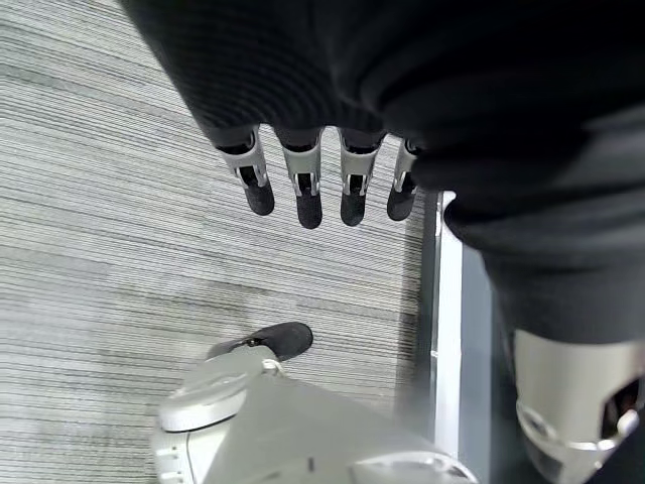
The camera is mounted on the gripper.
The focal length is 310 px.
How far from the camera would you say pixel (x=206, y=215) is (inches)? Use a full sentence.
The distance between the camera and pixel (x=206, y=215) comes out to 22.3 inches.

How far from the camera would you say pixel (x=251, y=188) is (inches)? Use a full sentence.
The distance between the camera and pixel (x=251, y=188) comes out to 6.5 inches.

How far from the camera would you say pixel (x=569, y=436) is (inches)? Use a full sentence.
The distance between the camera and pixel (x=569, y=436) comes out to 2.9 inches.

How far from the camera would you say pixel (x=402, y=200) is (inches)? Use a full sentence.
The distance between the camera and pixel (x=402, y=200) comes out to 7.3 inches.

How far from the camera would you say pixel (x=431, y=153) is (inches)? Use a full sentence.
The distance between the camera and pixel (x=431, y=153) comes out to 2.6 inches.

